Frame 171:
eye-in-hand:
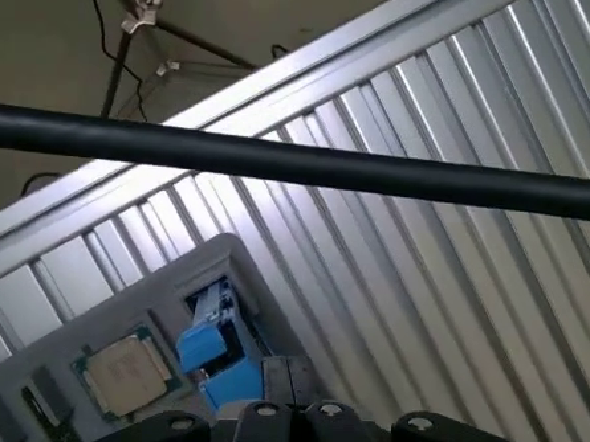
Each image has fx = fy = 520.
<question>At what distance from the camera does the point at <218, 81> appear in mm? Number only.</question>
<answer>1114</answer>
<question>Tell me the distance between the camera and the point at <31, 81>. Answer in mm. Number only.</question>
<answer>1128</answer>
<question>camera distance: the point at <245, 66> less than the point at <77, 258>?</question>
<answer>No.</answer>
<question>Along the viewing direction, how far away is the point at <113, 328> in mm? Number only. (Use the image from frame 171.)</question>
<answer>317</answer>
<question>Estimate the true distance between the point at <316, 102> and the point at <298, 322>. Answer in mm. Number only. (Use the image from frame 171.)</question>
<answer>142</answer>
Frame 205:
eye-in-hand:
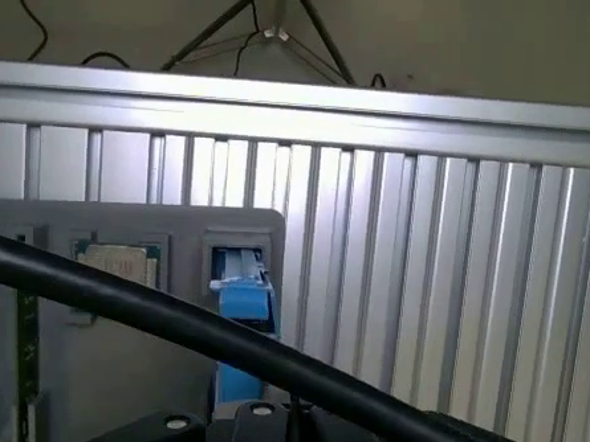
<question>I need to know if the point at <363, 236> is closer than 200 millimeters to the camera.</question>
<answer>No.</answer>
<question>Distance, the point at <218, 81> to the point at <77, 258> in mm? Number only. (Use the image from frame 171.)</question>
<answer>855</answer>
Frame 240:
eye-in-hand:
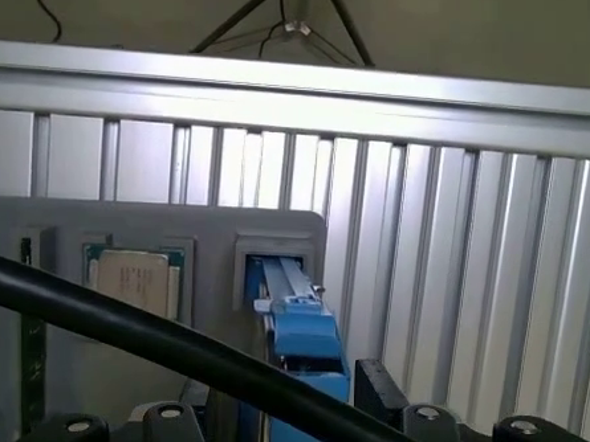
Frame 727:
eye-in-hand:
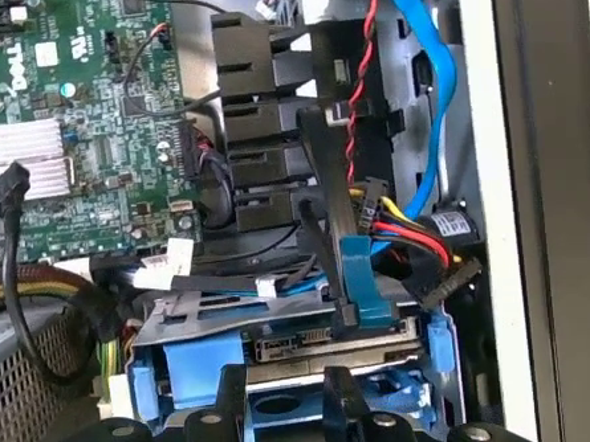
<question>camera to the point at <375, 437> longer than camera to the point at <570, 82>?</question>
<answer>No.</answer>
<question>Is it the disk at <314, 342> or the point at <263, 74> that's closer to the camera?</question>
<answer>disk at <314, 342></answer>
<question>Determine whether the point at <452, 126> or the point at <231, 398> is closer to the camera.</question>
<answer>point at <231, 398></answer>
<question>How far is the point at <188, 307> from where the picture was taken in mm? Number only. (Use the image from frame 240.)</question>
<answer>277</answer>
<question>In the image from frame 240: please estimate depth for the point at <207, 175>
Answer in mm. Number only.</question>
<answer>288</answer>
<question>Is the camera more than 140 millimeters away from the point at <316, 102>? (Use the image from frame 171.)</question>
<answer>Yes.</answer>
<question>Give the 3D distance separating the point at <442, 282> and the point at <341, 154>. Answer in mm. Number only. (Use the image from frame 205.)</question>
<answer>106</answer>
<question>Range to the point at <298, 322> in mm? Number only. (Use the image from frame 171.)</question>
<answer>340</answer>
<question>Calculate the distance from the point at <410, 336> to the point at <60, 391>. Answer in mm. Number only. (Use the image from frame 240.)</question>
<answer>203</answer>
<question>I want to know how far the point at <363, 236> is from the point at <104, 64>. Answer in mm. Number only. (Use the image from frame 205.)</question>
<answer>978</answer>
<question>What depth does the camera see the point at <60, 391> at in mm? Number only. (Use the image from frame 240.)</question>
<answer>285</answer>
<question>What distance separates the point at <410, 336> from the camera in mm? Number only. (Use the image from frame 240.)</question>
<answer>302</answer>
